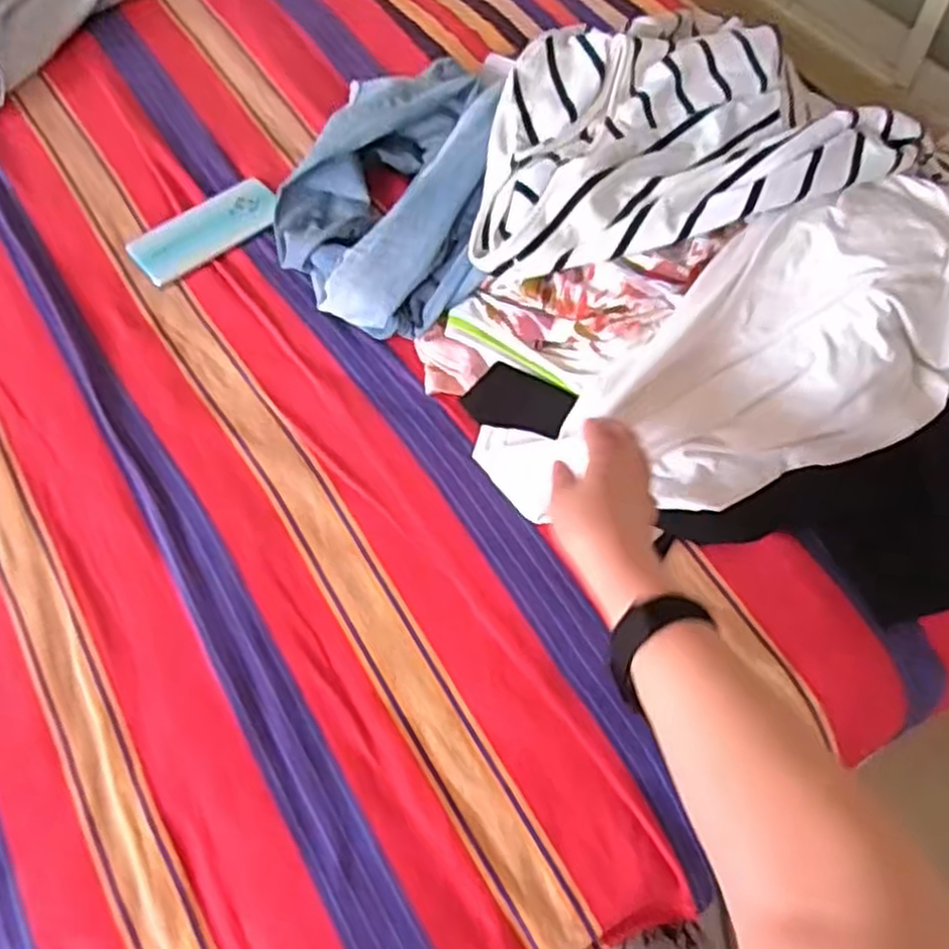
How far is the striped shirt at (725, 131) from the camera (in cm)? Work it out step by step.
Endpoints: (471, 236), (925, 133)
True size ≈ 40.4 cm
Size in pixels = √((925 − 471)² + (236 − 133)²) = 466 px
Focal length ≈ 770 px
Depth = focal length × true size / size in pixels = 770 × 40.4 / 466 = 66.8 cm
